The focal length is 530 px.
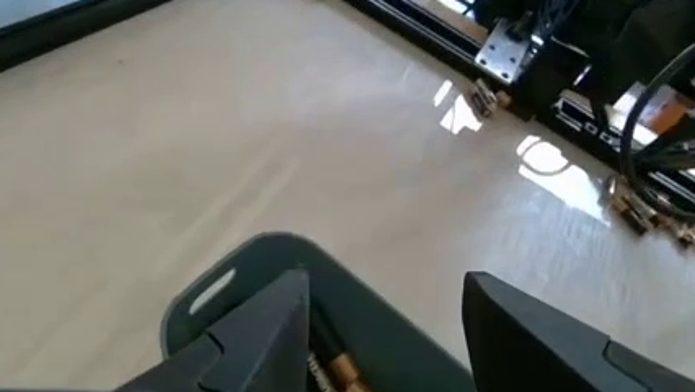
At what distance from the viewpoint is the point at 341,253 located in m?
0.369

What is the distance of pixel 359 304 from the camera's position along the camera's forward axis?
280 millimetres

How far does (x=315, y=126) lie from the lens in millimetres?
453

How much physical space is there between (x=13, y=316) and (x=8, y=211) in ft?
0.218

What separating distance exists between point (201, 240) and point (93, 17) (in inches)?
8.75

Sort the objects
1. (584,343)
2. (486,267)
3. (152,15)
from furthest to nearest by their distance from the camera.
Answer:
(152,15)
(486,267)
(584,343)

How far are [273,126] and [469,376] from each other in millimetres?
253

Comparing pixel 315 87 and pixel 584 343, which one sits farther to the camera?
pixel 315 87

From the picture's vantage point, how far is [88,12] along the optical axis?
41.3 centimetres

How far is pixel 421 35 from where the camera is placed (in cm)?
62.7

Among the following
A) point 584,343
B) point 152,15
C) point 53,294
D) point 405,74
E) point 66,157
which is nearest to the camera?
point 584,343

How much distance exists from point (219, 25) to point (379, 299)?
338 mm

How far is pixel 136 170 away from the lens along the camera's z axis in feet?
1.127

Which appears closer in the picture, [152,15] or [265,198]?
[265,198]

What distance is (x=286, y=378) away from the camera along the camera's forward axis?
83 mm

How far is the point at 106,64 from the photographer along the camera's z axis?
39.9cm

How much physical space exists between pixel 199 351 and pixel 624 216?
576 millimetres

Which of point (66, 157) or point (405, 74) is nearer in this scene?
point (66, 157)

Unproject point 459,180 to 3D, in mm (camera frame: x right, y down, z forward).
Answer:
(101, -14, 486)

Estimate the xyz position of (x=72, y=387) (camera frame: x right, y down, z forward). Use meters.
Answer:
(-0.131, 0.091, 0.242)

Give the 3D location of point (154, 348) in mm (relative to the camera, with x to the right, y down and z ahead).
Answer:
(-102, 80, 271)

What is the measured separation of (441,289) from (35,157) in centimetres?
28.5

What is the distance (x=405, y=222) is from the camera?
0.416 metres
